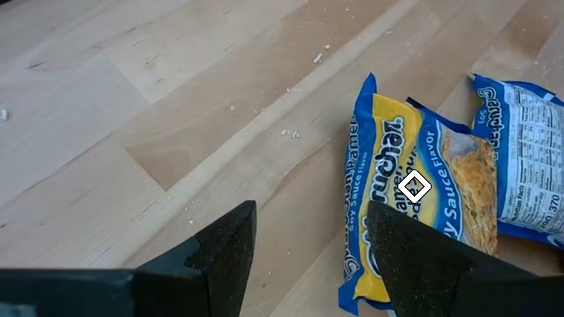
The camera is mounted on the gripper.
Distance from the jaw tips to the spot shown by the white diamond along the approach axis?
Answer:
6.8 cm
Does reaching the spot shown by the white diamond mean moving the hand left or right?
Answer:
Right
